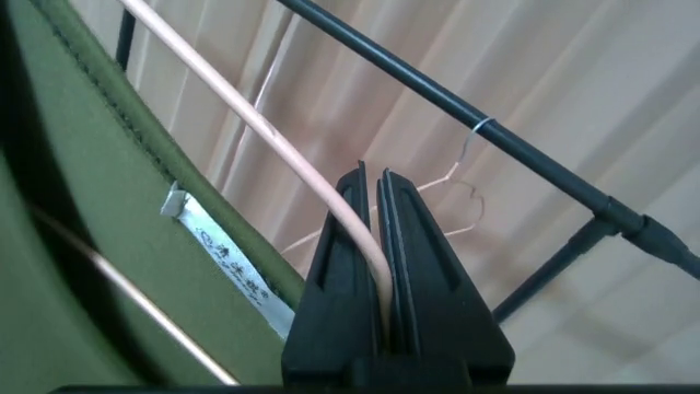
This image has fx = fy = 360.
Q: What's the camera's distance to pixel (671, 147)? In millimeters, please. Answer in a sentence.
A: The camera is separated from pixel (671, 147) by 574 millimeters.
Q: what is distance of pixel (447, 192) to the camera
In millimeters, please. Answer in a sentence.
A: The camera is separated from pixel (447, 192) by 738 millimeters.
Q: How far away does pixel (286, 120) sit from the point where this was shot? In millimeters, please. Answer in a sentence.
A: The camera sees pixel (286, 120) at a depth of 791 millimeters.
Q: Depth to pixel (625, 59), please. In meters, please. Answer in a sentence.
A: Measured from the camera, pixel (625, 59) is 0.544 meters away.
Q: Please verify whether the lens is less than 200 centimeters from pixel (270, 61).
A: Yes
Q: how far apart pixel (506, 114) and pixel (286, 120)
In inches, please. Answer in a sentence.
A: Pixel (506, 114) and pixel (286, 120) are 17.8 inches apart.
